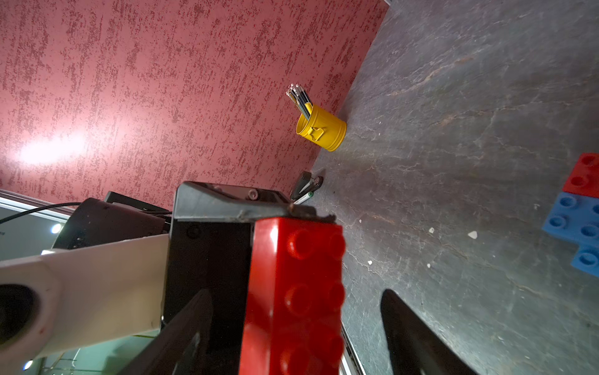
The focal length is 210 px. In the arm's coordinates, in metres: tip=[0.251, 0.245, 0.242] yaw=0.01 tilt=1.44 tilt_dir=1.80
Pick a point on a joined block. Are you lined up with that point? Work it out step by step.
Joined block: at (292, 342)
Going straight down, the gripper lands at: (538, 369)
Gap right in the picture ≈ 0.019 m (measured in the arm's xy plane; from this camera angle, the point appears left of the landing spot)
Gap up in the picture ≈ -0.019 m (measured in the arm's xy plane; from this camera angle, the point appears above the landing spot)
Picture right, in the arm's axes = (cos(yaw), sin(yaw)) = (cos(0.01), sin(0.01)) = (1.000, 0.010)
Picture up, in the arm's axes = (-sin(yaw), cos(yaw)) = (-0.010, 1.000)
Move = gap right · picture right + gap up · picture up = 0.019 · (1.000, 0.010) + (-0.019) · (-0.010, 1.000) = (0.019, -0.019) m
Target = tip + move = (0.251, 0.245) + (0.019, -0.019) = (0.270, 0.226) m
Length of the move = √(0.019² + (-0.019)²) = 0.027 m
Lined up (within 0.02 m)? 0.027 ≥ 0.02, so no
